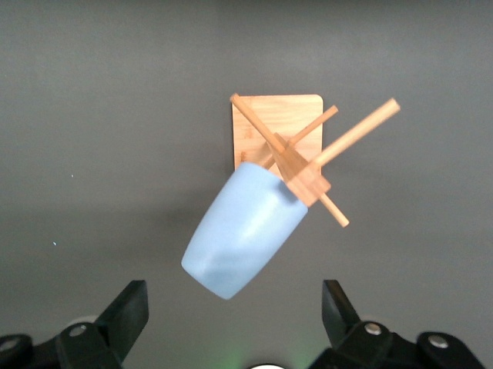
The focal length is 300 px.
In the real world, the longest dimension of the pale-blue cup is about 10 centimetres.
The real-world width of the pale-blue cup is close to 7 centimetres.
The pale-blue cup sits 24 centimetres from the camera.
